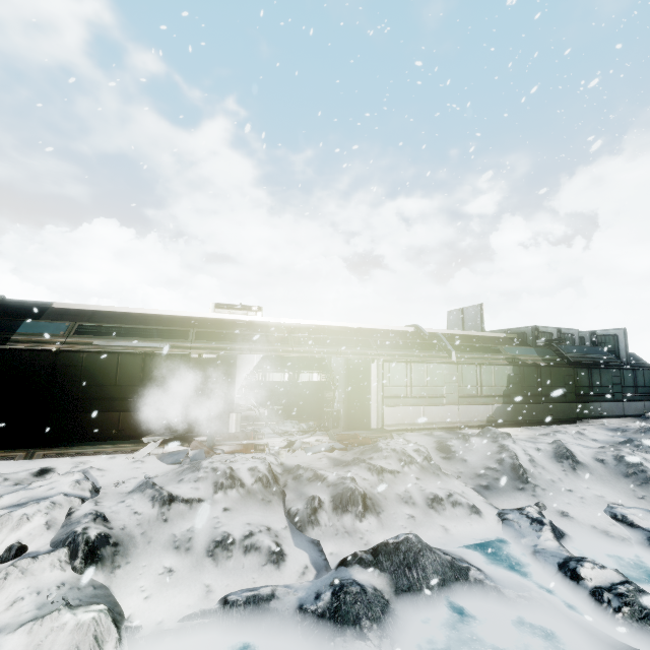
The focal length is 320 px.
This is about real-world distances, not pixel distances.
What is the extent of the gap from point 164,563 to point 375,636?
3.39m

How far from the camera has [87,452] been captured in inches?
350

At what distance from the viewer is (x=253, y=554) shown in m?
5.56

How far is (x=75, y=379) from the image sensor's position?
31.5ft

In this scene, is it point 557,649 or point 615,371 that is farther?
point 615,371

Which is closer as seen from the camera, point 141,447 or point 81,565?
point 81,565

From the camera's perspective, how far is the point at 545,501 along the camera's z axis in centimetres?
835

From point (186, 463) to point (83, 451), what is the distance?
2997 mm

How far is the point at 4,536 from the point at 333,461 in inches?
271

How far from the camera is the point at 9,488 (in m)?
6.58

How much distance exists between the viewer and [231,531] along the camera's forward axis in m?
5.84

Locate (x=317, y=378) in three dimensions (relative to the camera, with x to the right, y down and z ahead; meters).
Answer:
(-0.49, 3.40, 20.72)

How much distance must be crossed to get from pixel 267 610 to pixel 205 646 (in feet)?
2.81

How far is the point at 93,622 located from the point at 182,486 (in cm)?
286

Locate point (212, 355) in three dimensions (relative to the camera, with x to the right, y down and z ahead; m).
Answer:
(-3.83, 1.06, 11.09)

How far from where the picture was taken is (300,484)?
776 centimetres

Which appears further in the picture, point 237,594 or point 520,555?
point 520,555

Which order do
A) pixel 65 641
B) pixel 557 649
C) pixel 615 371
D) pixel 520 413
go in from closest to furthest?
1. pixel 65 641
2. pixel 557 649
3. pixel 520 413
4. pixel 615 371

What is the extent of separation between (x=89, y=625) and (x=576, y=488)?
11.0m

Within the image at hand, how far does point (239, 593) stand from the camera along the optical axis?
4914 mm

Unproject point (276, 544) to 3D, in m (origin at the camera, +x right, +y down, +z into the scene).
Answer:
(-0.86, 3.90, 5.77)

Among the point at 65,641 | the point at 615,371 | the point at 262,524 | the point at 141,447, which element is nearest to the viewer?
the point at 65,641

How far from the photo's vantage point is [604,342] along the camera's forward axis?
19516mm
